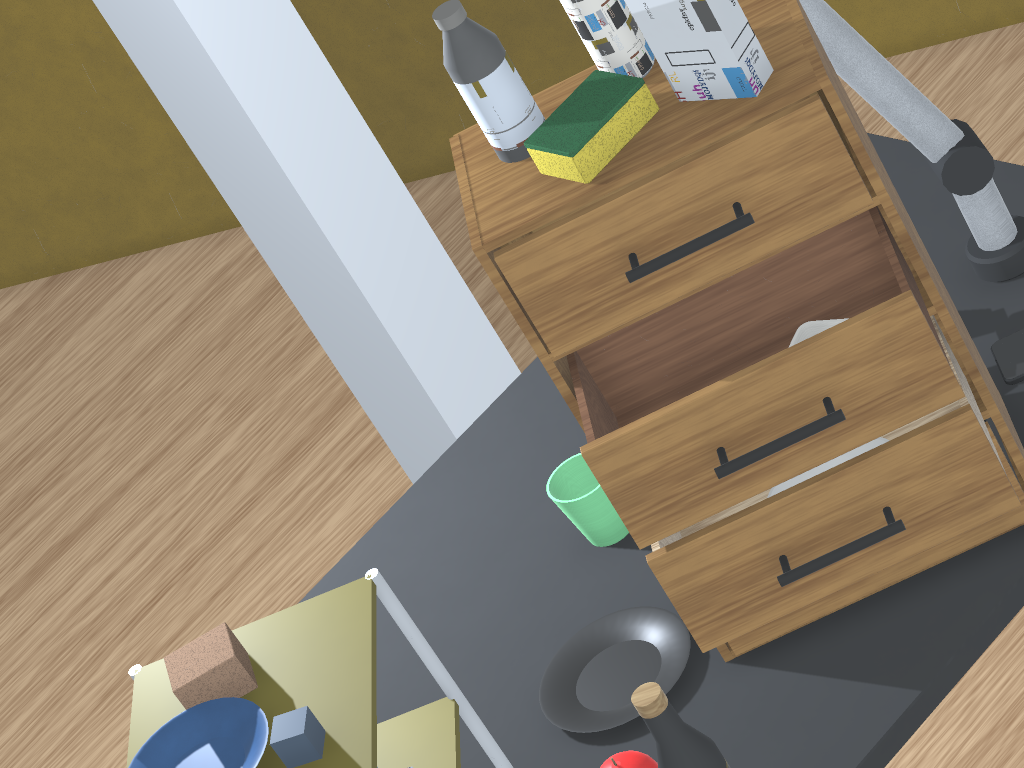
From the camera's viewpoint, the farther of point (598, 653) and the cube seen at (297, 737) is point (598, 653).
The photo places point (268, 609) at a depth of 5.46 meters.
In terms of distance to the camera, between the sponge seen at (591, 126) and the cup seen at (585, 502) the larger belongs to the cup.
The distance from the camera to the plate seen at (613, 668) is 3.44 meters.
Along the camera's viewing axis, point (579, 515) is 3.56 meters out.
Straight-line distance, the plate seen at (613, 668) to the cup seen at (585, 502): 0.21 meters.
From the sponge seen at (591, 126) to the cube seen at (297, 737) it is 0.62 meters.
